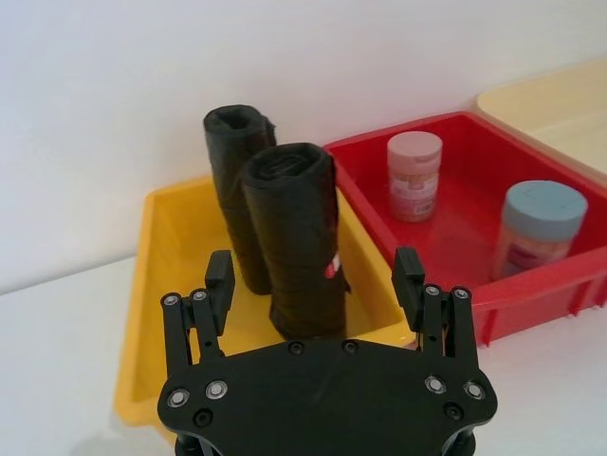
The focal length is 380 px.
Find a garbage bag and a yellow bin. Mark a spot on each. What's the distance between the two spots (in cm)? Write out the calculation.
Garbage bag: at (289, 178), depth: about 18.2 cm
Yellow bin: at (184, 227), depth: about 39.6 cm
Offset in the image plane: about 12.1 cm
Depth offset = 39.6 - 18.2 = 21.4 cm
Straight-line distance = sqrt(offset in the image plane^2 + depth offset^2) = sqrt(12.1^2 + 21.4^2) = 24.6 cm
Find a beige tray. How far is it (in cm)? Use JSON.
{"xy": [555, 111], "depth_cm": 49.7}
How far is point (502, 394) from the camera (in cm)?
25.2
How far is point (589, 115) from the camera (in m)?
0.519
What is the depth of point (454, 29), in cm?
39.8
